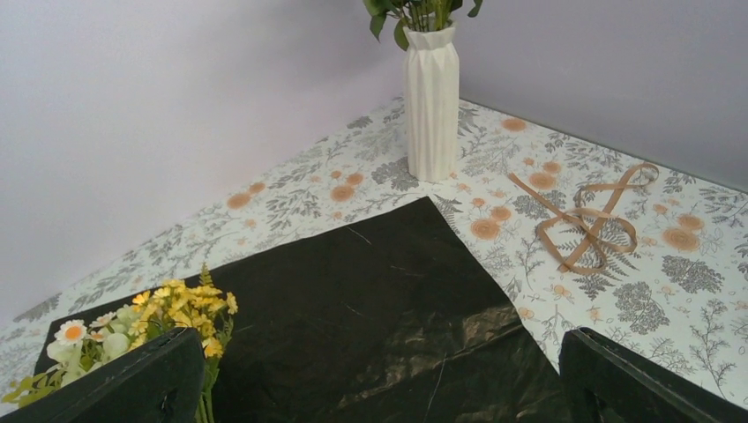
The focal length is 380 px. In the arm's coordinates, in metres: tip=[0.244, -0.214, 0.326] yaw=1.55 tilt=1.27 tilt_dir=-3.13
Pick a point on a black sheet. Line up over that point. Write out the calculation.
Black sheet: pixel (383, 337)
Going straight down, the gripper lands: below the image
Error right in the image: about -0.032 m
Error up in the image: about 0.181 m
Image right, in the arm's axes = (cos(yaw), sin(yaw)) = (cos(1.55), sin(1.55)) = (0.021, 1.000)
Image up, in the arm's axes = (-sin(yaw), cos(yaw)) = (-1.000, 0.021)
Move = error right * image right + error up * image up = -0.032 * (0.021, 1.000) + 0.181 * (-1.000, 0.021) = (-0.182, -0.028) m
New position = tip + move = (0.244, -0.214) + (-0.182, -0.028) = (0.062, -0.242) m
Distance to move = sqrt((-0.182)^2 + (-0.028)^2) = 0.184 m
Lined up before moving (within 0.02 m)? 0.184 >= 0.02, so no
